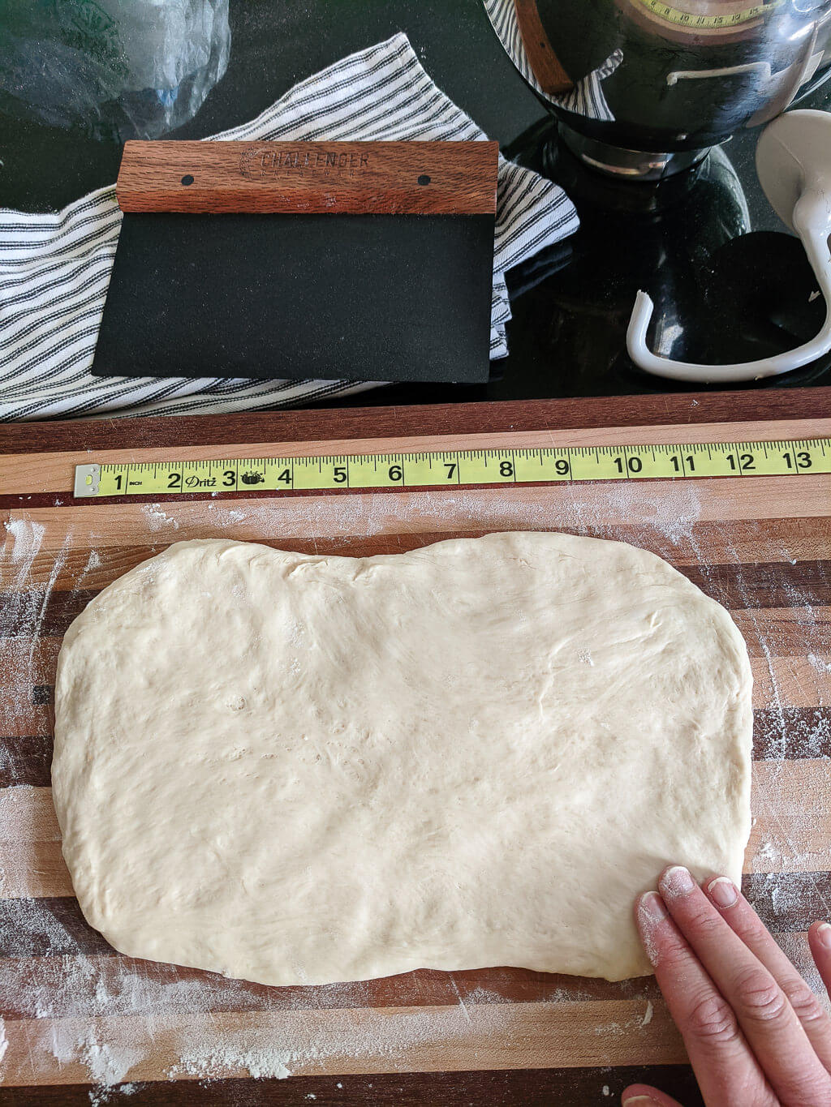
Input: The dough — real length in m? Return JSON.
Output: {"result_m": 0.283}
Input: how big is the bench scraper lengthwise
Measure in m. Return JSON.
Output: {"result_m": 0.181}
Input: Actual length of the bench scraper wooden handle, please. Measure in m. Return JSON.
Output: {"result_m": 0.180}
